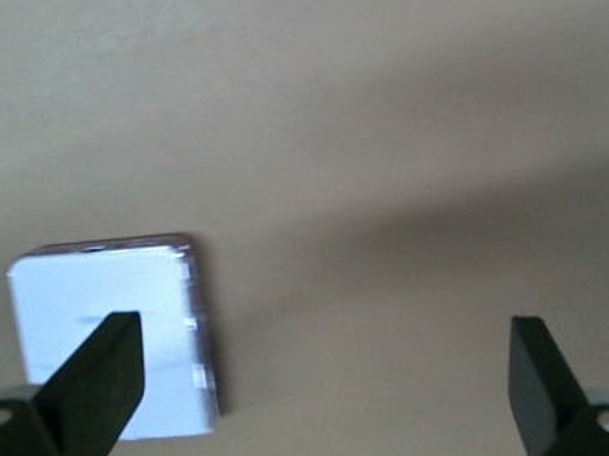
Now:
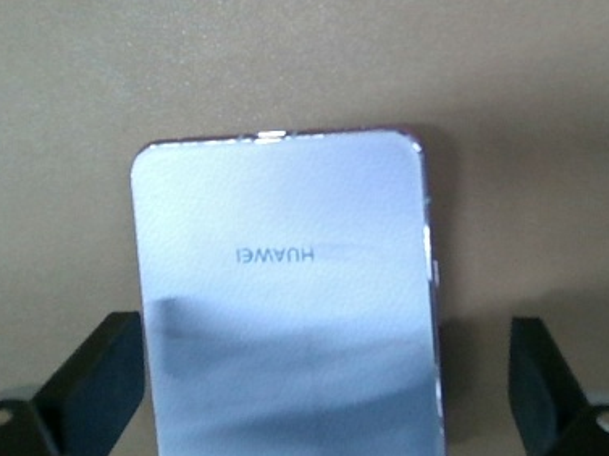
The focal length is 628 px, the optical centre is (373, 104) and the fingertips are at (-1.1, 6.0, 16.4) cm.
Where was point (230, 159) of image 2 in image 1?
[69, 265]
